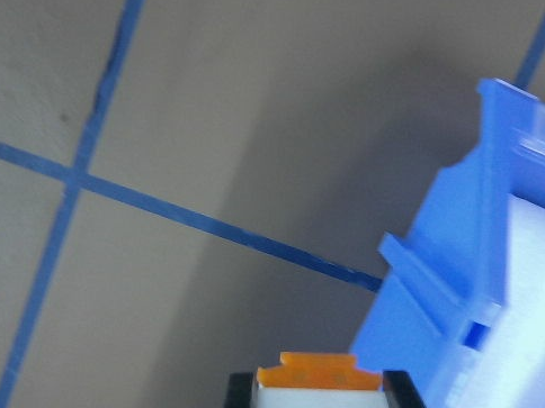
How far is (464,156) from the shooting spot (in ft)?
1.083

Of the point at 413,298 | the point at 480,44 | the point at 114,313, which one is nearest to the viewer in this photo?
the point at 413,298

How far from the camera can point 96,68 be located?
314 mm

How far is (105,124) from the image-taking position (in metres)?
0.320

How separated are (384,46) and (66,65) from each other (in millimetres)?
191

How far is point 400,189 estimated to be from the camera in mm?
333

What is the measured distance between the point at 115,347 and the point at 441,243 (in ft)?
0.726

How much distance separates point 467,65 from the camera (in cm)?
31.9

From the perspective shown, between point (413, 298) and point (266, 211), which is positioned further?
point (266, 211)

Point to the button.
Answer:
(319, 372)

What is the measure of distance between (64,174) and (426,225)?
0.226 m

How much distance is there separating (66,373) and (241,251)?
5.74 inches

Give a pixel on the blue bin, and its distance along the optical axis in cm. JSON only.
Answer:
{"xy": [444, 313], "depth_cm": 23.6}

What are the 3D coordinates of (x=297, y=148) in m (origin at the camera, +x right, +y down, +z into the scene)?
(0.016, -0.035, 0.326)

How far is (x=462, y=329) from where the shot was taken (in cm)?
21.5

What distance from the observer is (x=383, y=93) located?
32.1cm

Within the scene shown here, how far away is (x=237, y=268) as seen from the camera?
13.40 inches

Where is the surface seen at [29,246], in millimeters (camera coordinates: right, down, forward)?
(-155, 27, 334)

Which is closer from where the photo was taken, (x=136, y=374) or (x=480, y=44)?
(x=480, y=44)
